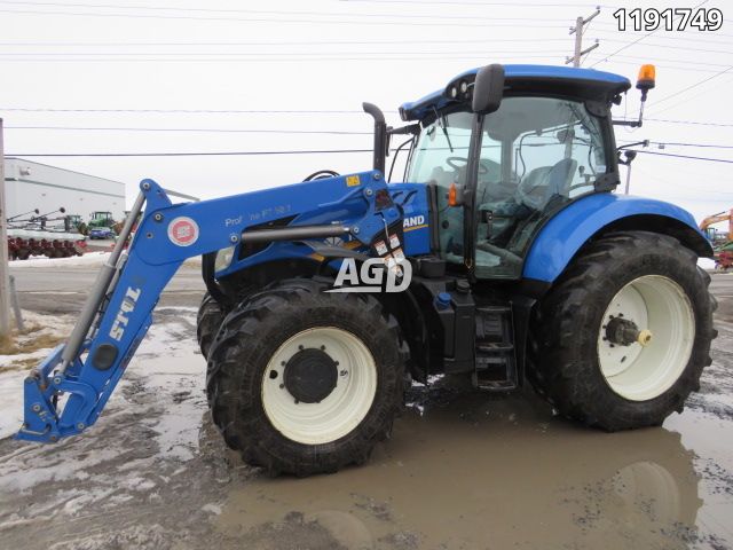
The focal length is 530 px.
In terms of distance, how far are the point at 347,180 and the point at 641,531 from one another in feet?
8.04

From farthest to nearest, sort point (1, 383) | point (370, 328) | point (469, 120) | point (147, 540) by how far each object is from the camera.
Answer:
1. point (1, 383)
2. point (469, 120)
3. point (370, 328)
4. point (147, 540)

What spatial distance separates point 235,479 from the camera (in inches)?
116

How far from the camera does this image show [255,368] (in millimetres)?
2861

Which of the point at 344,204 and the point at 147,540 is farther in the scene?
the point at 344,204

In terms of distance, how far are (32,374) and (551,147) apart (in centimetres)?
361

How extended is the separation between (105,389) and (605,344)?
3.26m

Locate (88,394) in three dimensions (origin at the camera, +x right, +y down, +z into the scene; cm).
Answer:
(-151, 65, 289)

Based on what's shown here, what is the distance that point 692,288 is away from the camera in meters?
3.74

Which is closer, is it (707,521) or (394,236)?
(707,521)

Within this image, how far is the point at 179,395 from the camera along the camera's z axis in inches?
172

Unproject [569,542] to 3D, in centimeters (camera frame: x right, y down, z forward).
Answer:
(94, 123, 246)

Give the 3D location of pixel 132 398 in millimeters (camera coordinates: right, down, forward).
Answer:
(-1867, 981, 4254)

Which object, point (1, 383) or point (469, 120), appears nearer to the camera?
point (469, 120)

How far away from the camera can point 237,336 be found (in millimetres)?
2844

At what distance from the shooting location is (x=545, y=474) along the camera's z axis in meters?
3.10

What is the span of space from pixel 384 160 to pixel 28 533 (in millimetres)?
2908

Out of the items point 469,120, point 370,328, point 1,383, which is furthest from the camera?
point 1,383

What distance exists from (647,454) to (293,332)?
7.72 feet

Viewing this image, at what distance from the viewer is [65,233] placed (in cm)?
2362

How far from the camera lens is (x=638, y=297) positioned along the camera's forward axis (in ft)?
12.9

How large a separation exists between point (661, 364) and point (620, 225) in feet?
3.49

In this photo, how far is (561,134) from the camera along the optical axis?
154 inches
